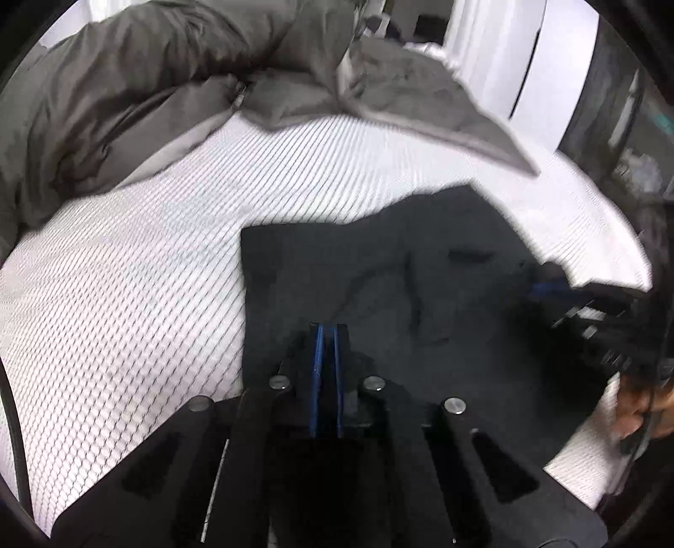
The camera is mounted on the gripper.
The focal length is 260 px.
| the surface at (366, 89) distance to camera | 0.517 m |
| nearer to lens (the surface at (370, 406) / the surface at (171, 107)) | The surface at (370, 406) |
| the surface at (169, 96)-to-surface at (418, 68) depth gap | 0.342 m |
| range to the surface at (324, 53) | 0.456 m |
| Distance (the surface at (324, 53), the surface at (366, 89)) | 0.139 m |
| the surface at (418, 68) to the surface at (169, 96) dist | 0.767 m |
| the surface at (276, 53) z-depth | 0.433 m |
